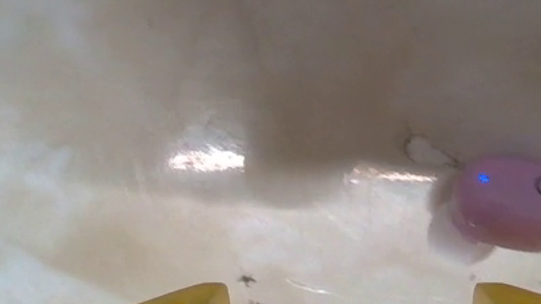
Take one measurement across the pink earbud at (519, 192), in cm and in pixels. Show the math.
Physical size ≈ 1.6 cm
Opposite edges: (509, 247), (526, 160)
Apparent size = √((526 - 509)² + (247 - 160)²) = 89 px
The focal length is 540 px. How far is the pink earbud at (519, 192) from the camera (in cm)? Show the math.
Distance = focal length · physical size / apparent size = 540 · 1.6 / 89 = 9.7 cm
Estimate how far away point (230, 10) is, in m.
0.095
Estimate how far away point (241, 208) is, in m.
0.111
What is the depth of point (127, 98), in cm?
10.5
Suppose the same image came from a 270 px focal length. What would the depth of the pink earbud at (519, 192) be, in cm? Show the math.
Distance = focal length · physical size / apparent size = 270 · 1.6 / 89 = 4.9 cm
